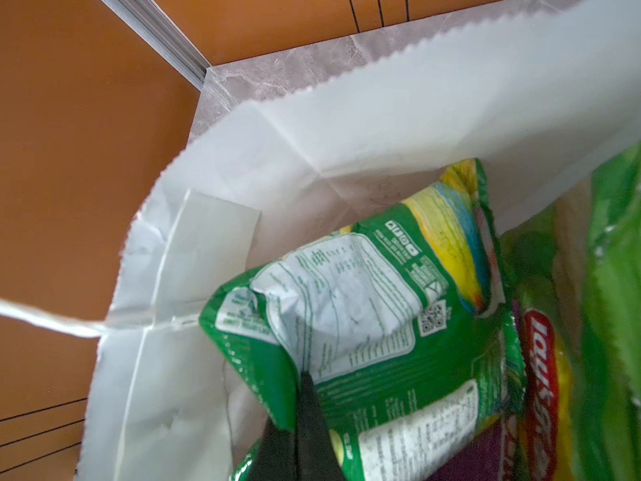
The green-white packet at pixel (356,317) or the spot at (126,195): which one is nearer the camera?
The green-white packet at pixel (356,317).
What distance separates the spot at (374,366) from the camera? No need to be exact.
10 cm.
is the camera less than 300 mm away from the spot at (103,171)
No.
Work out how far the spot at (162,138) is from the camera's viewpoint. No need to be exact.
50 cm.
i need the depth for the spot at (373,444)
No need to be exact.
10 cm.
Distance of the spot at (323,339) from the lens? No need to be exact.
10 cm.
